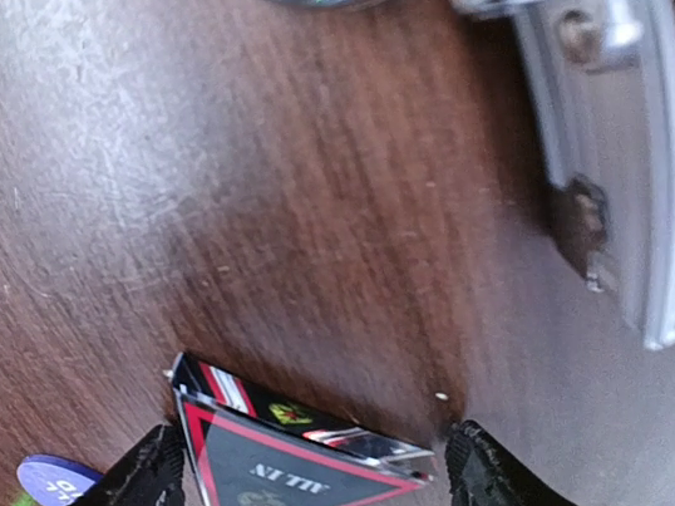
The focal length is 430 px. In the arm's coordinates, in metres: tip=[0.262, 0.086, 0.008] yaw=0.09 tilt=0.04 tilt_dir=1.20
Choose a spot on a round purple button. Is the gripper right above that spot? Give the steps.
Round purple button: at (54, 480)
Where the gripper would land: (317, 448)
Error right in the picture ~ -0.084 m
Error up in the picture ~ -0.029 m
Picture right, in the arm's axes = (cos(yaw), sin(yaw)) = (cos(0.09), sin(0.09)) = (0.996, 0.090)
Picture up, in the arm's axes = (-sin(yaw), cos(yaw)) = (-0.090, 0.996)
Move = error right * picture right + error up * picture up = -0.084 * (0.996, 0.090) + (-0.029) * (-0.090, 0.996) = (-0.081, -0.036) m
New position = tip + move = (0.262, 0.086) + (-0.081, -0.036) = (0.181, 0.050) m
Length of the move = sqrt((-0.081)**2 + (-0.036)**2) = 0.089 m
Lined up (within 0.02 m)? 0.089 >= 0.02, so no
